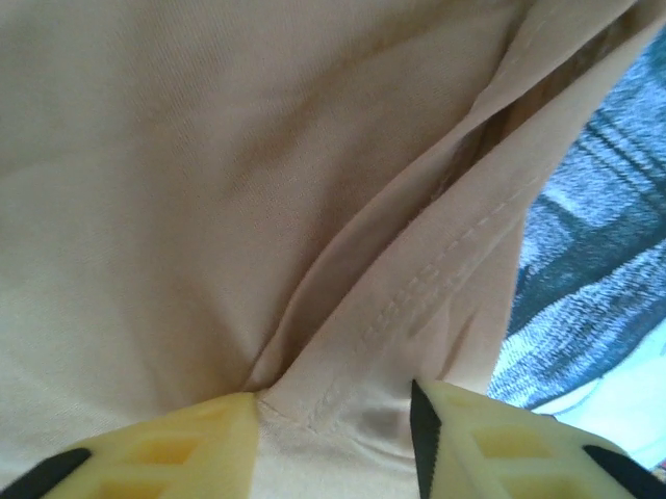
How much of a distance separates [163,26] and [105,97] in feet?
0.053

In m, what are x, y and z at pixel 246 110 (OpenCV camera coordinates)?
(-0.016, -0.027, 0.078)

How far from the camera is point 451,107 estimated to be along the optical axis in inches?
3.25

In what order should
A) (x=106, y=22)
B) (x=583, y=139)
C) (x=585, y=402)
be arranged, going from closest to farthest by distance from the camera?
(x=106, y=22)
(x=583, y=139)
(x=585, y=402)

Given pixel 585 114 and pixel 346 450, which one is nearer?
pixel 585 114

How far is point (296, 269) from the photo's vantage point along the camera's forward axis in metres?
0.093

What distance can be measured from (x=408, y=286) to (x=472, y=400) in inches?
1.05

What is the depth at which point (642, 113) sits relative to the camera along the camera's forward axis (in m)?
0.089

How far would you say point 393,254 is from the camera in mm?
91

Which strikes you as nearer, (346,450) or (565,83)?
(565,83)

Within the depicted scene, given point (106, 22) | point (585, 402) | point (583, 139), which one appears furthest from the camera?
point (585, 402)

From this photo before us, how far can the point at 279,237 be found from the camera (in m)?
0.090

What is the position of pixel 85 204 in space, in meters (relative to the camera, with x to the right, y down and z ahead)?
(-0.048, -0.009, 0.081)

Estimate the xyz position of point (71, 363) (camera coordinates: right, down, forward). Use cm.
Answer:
(-6.0, 2.7, 9.6)

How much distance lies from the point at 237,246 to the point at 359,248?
1.06 inches

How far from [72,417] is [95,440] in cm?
4.4

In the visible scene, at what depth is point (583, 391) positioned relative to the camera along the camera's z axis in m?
0.123

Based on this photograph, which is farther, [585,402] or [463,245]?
[585,402]

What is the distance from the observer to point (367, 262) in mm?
94

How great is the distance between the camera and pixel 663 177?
0.096 m

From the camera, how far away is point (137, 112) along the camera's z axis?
0.243 ft

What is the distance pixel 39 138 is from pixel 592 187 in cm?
11.6

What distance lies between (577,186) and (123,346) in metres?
0.112
